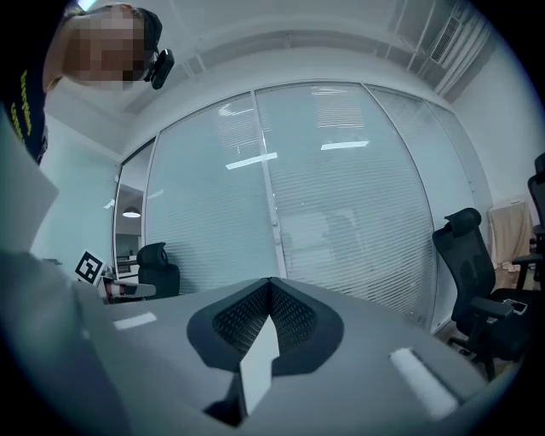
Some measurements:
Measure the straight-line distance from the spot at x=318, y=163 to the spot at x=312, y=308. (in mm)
Just about 774 mm.
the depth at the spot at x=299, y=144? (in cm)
I'd say 73.5 cm.
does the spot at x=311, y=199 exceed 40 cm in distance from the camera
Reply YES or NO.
YES
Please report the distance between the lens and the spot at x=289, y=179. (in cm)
Approximately 70.9 cm.
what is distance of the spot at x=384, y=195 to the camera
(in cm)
Roughly 61.9 cm from the viewpoint.
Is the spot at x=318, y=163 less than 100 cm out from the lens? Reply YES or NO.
YES
